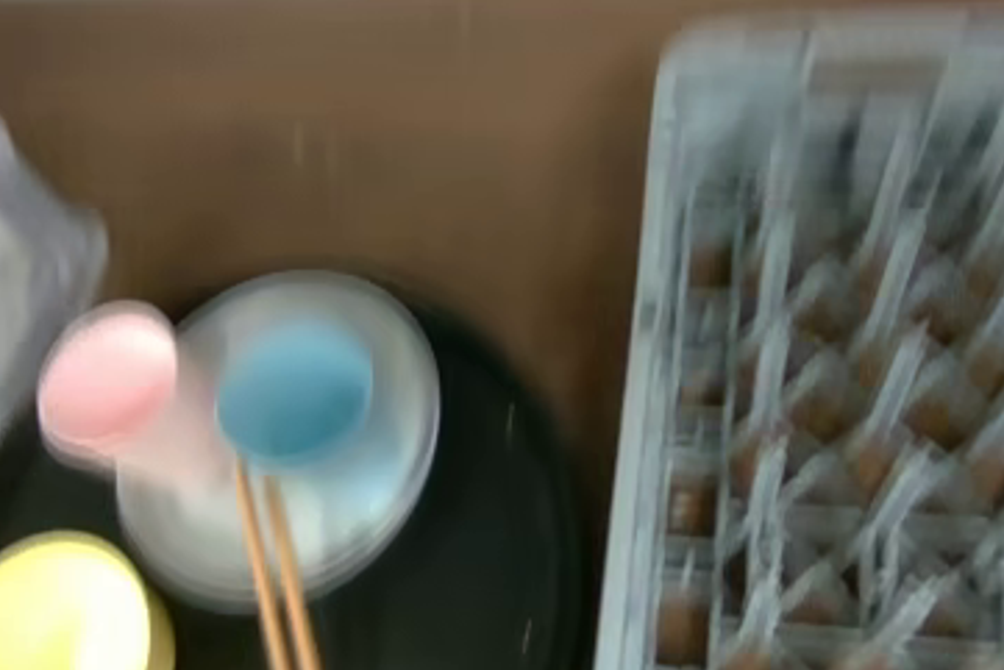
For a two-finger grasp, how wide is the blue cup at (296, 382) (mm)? about 73 mm
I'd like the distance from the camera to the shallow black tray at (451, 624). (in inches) about 17.6 in
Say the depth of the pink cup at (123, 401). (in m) about 0.448 m
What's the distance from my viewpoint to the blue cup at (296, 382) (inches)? about 17.7 in
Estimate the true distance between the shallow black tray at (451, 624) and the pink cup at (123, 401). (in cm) about 19.7 cm
